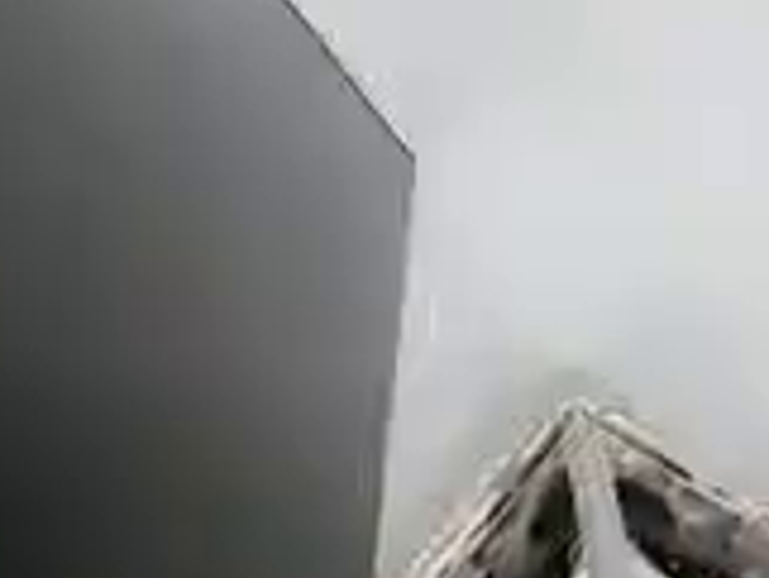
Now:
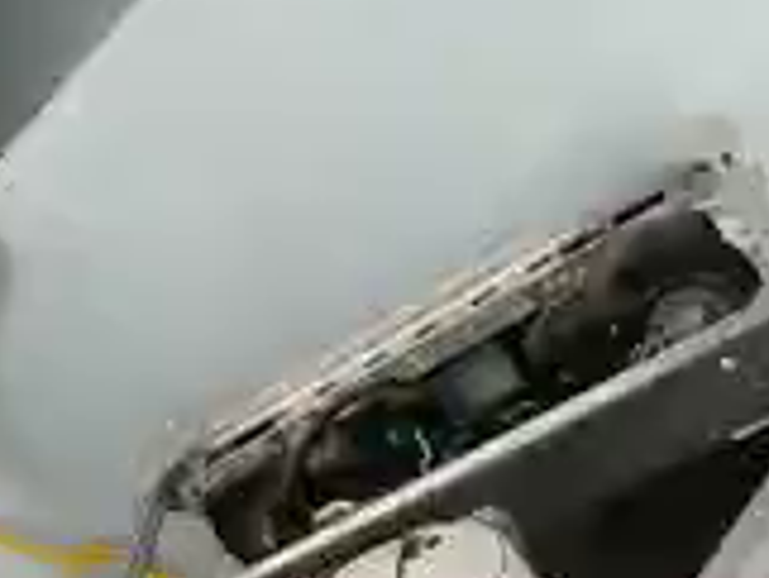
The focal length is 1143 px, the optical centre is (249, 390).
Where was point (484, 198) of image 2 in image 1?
[421, 482]
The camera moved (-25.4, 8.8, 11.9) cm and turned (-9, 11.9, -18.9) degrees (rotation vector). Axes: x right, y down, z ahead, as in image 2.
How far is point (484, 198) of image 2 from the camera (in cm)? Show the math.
In image 1: (421, 482)
Lens distortion: small
With the camera's turn undone = (421, 482) rotated by (9, -11.9, 18.9) degrees = (177, 316)
Parallax in x = 177 - 484 = -307 px
Pixels from centre = 177 - 249 = -72 px
Depth = (focal length * move right - pixels from centre * move ahead) / parallax = (1143 * (-25.4) - (-72) * 11.9) / (-307) = (-29032.2 - (-856.8)) / (-307) = -28175.4 / (-307) = 91.8 cm
